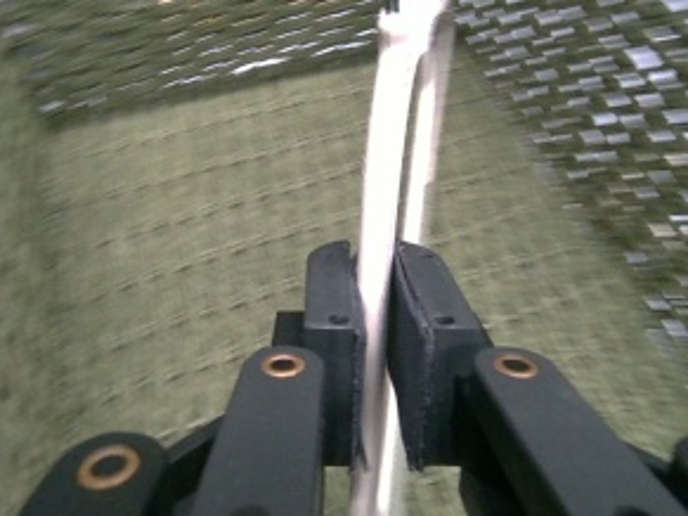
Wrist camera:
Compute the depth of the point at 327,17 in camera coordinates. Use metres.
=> Looks like 0.281 m.
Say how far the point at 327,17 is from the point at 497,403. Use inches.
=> It comes to 10.4 in.
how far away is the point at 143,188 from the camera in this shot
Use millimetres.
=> Depth: 254 mm.
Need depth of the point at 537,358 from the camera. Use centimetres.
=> Looks like 7.3 cm.
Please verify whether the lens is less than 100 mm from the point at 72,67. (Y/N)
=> N
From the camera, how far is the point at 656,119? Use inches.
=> Estimated at 8.1 in.
